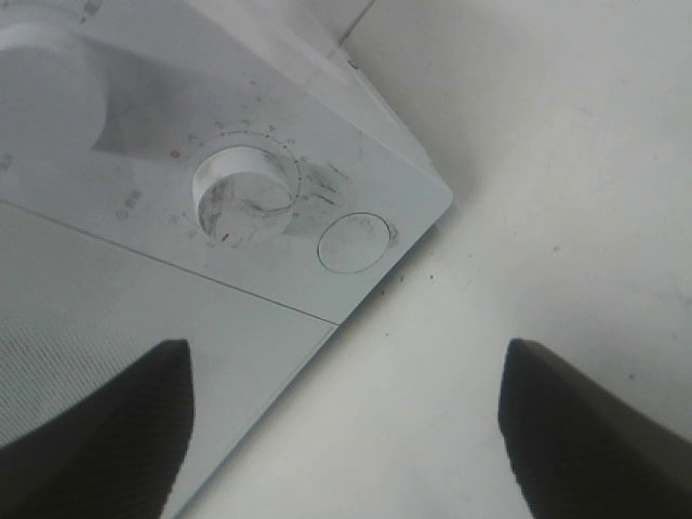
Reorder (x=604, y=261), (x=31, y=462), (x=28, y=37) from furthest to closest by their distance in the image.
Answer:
(x=604, y=261)
(x=28, y=37)
(x=31, y=462)

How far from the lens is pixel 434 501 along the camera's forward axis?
0.740 feet

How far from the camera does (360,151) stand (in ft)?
0.730

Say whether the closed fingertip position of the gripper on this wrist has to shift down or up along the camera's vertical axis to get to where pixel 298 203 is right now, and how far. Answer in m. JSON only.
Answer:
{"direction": "up", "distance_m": 0.046}

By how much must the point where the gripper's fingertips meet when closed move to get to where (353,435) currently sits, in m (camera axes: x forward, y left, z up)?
(0.154, -0.003, -0.068)

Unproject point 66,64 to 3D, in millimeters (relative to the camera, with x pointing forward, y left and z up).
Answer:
(156, 80, 50)

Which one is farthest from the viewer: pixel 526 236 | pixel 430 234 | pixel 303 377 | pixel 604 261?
pixel 303 377

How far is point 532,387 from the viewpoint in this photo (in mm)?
104

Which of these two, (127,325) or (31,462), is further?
(127,325)

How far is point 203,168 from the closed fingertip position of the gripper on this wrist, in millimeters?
113

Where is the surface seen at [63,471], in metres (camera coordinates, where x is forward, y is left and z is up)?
(0.069, 0.036, -0.030)

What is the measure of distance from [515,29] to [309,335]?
0.202m

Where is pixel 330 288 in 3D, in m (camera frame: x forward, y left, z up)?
(0.265, 0.008, -0.024)

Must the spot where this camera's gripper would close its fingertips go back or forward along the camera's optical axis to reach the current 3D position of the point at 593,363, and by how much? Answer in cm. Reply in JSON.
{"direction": "forward", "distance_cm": 7.6}

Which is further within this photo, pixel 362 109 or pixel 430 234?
pixel 430 234

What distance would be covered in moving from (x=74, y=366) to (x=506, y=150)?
8.97 inches

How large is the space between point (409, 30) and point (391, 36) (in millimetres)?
18

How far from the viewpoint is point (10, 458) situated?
0.072 m

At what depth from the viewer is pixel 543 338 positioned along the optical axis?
21.5 centimetres

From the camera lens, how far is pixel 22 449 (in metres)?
0.074

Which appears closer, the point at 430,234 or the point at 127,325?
the point at 127,325

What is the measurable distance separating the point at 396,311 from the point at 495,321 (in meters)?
0.061

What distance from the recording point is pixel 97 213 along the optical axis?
20.5cm

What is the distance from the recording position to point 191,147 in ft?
0.654

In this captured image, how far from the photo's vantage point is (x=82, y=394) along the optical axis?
0.259 metres

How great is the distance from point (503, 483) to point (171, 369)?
152mm

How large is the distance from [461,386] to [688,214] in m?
0.110
